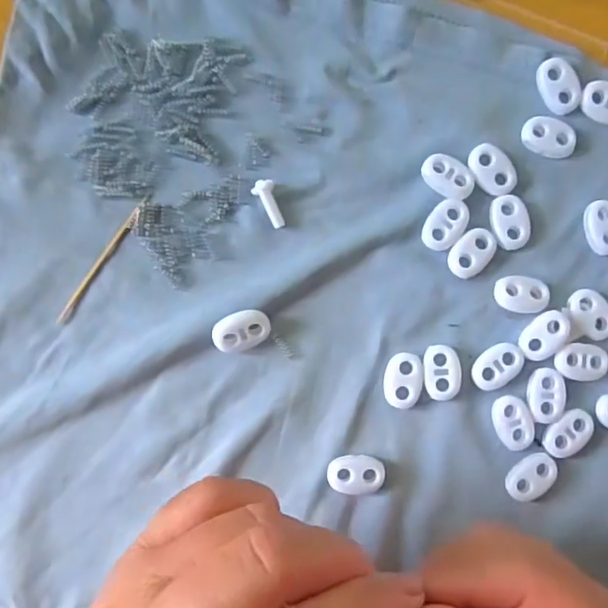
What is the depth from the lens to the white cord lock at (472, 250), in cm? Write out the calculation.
Edge pixels: (490, 232), (453, 274)
Physical span across the line of sight ≈ 2.3 cm
Apparent span = sqrt((490 - 453)^2 + (274 - 232)^2) = 56 px
Focal length ≈ 580 px
Depth = focal length * physical span / apparent span = 580 * 2.3 / 56 = 23.8 cm
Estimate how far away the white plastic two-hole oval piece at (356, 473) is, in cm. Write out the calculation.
Edge pixels: (326, 475), (385, 475)
Physical span across the line of sight ≈ 2.4 cm
Apparent span = 385 - 326 = 59 px
Depth = focal length * physical span / apparent span = 580 * 2.4 / 59 = 23.6 cm
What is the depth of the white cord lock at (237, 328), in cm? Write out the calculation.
Edge pixels: (212, 341), (270, 321)
Physical span across the line of sight ≈ 2.4 cm
Apparent span = sqrt((270 - 212)^2 + (341 - 321)^2) = 61 px
Depth = focal length * physical span / apparent span = 580 * 2.4 / 61 = 22.8 cm
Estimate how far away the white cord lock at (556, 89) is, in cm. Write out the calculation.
Edge pixels: (558, 56), (558, 115)
Physical span across the line of sight ≈ 2.4 cm
Apparent span = 115 - 56 = 59 px
Depth = focal length * physical span / apparent span = 580 * 2.4 / 59 = 23.6 cm
